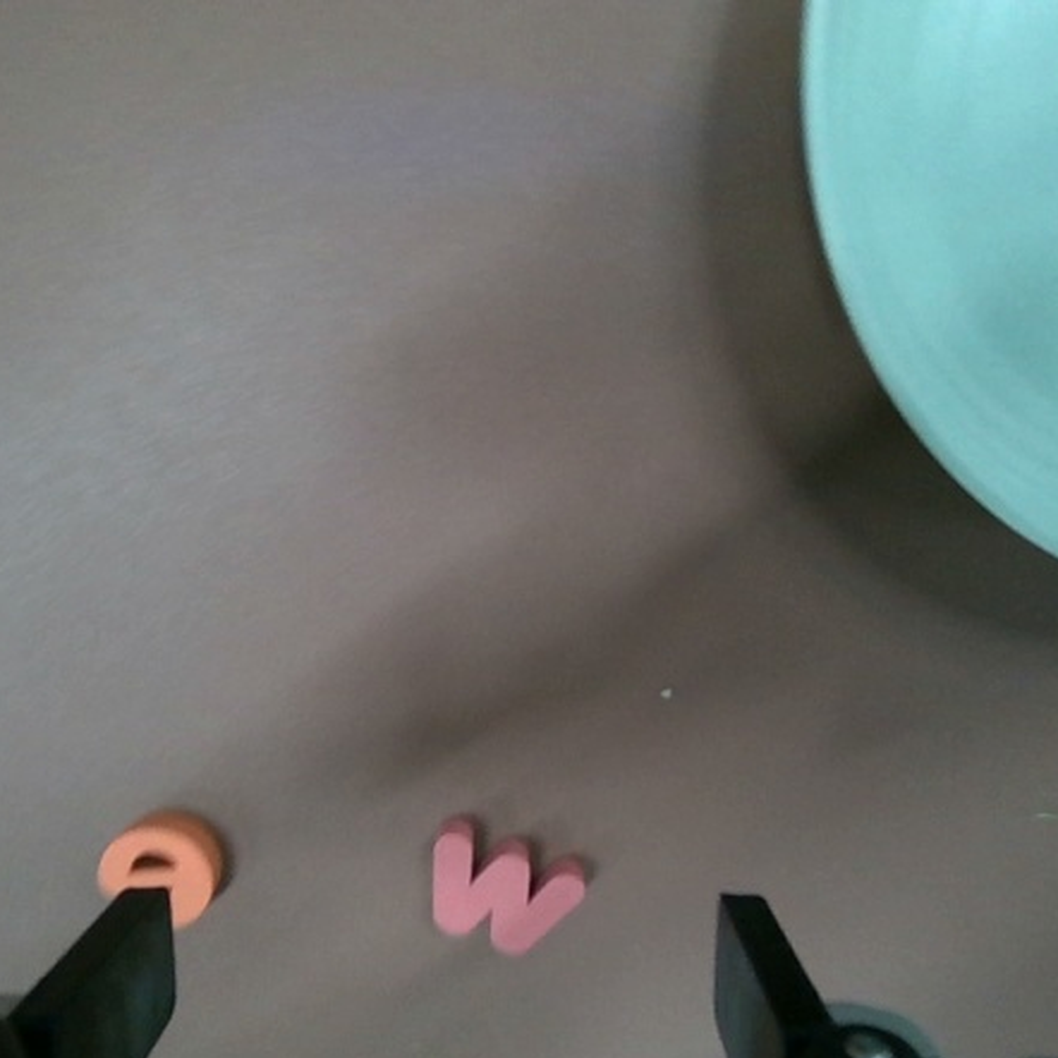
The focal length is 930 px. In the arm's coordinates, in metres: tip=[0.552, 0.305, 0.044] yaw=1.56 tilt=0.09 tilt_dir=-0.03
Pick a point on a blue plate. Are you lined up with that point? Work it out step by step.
Blue plate: pixel (1042, 192)
Spot straight below the gripper: (464, 794)
Offset right in the image ≈ 0.115 m
Offset up in the image ≈ 0.126 m
Image right, in the arm's axes = (cos(yaw), sin(yaw)) = (cos(1.56), sin(1.56)) = (0.011, 1.000)
Image up, in the arm's axes = (-sin(yaw), cos(yaw)) = (-1.000, 0.011)
Move = offset right · image right + offset up · image up = 0.115 · (0.011, 1.000) + 0.126 · (-1.000, 0.011) = (-0.125, 0.116) m
Target = tip + move = (0.552, 0.305) + (-0.125, 0.116) = (0.427, 0.421) m
Distance to move = √((-0.125)² + 0.116²) = 0.171 m
Lined up (within 0.02 m)? 0.171 ≥ 0.02, so no
